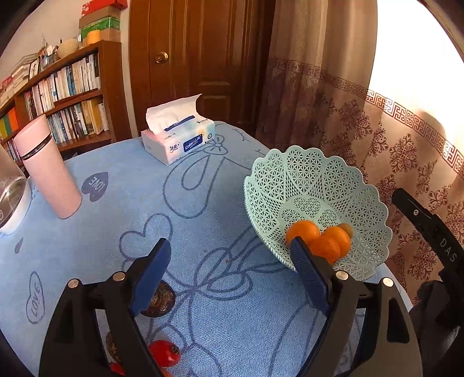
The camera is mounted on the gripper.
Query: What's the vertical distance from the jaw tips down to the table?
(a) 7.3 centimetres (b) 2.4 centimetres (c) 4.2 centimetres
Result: a
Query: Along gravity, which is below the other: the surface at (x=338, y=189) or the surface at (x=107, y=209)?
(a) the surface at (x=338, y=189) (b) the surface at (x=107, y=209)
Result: b
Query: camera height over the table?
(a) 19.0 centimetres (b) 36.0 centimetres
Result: a
